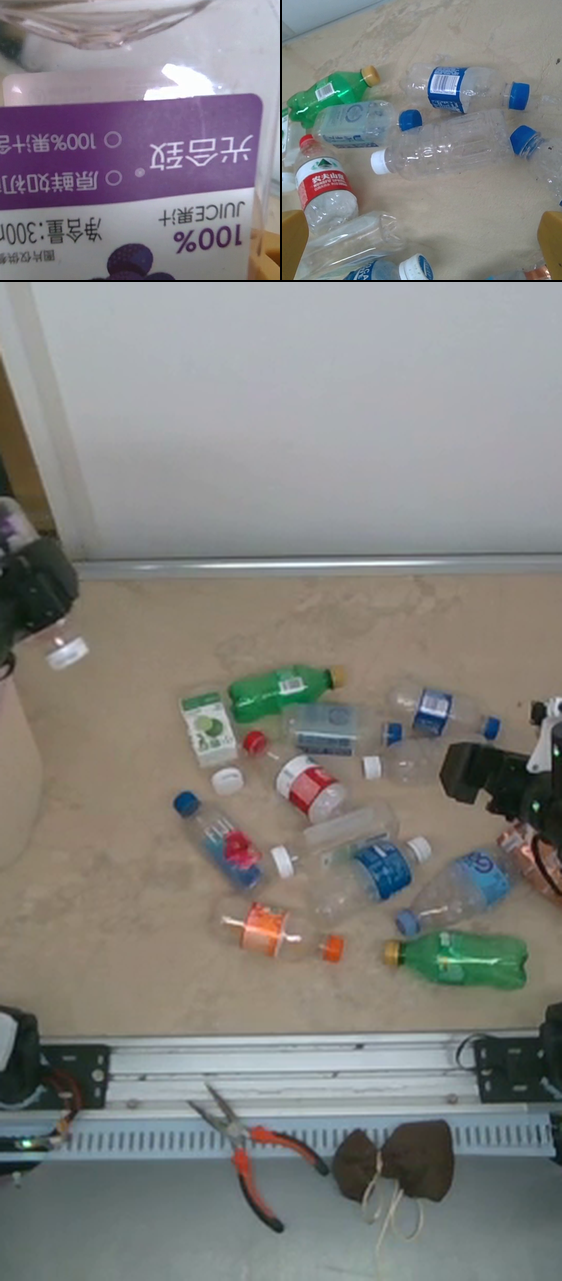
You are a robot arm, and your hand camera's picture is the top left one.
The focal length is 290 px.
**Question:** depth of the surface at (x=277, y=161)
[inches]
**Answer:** It's about 31.0 inches away.

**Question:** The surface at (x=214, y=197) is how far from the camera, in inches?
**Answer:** Close to 2.3 inches.

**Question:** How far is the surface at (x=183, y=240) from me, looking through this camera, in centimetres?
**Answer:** I'd estimate 5.9 centimetres.

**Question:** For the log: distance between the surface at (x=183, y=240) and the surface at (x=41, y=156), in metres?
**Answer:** Best guess: 0.032 metres.

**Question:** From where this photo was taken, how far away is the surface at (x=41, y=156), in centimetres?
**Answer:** It's roughly 5.1 centimetres from the lens.

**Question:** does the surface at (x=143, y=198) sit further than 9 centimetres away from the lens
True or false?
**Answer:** False.

